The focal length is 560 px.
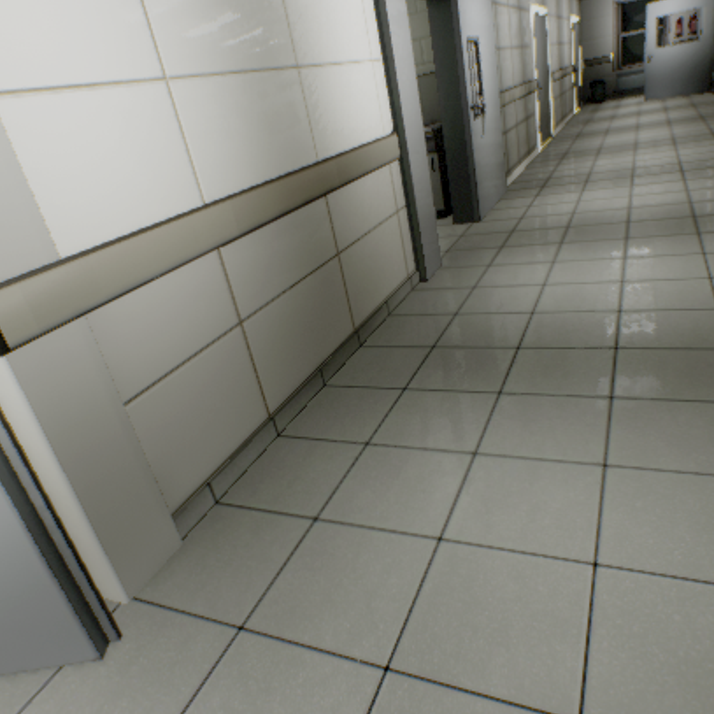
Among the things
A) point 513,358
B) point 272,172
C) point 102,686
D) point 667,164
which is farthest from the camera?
point 667,164

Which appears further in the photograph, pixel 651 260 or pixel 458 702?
pixel 651 260

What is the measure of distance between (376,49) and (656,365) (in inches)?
106

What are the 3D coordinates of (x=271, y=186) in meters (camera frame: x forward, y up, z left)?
(2.64, 0.80, 0.40)

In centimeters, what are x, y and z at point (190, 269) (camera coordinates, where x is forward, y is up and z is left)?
(226, 35, 66)

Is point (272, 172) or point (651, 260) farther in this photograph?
point (651, 260)

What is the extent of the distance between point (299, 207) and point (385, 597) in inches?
75.0

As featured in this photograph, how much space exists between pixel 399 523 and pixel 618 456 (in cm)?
88

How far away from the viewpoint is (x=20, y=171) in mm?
1611

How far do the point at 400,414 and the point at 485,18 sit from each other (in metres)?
5.16

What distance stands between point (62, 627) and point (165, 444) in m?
0.68

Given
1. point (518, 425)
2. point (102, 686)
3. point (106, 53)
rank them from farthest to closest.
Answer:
point (518, 425) > point (106, 53) > point (102, 686)

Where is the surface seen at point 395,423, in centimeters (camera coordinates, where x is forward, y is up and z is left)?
(267, -32, -19)

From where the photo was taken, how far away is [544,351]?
9.91 feet

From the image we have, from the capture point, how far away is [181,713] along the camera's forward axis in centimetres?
155

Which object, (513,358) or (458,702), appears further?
(513,358)

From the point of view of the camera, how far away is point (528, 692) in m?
1.41

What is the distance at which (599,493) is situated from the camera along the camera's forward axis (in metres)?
1.98

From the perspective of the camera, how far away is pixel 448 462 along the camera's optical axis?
232 centimetres

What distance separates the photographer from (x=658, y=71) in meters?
13.0

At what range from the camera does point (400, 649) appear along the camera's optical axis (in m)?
1.59

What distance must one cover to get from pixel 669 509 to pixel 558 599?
54 cm

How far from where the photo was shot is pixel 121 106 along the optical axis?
1.95 metres
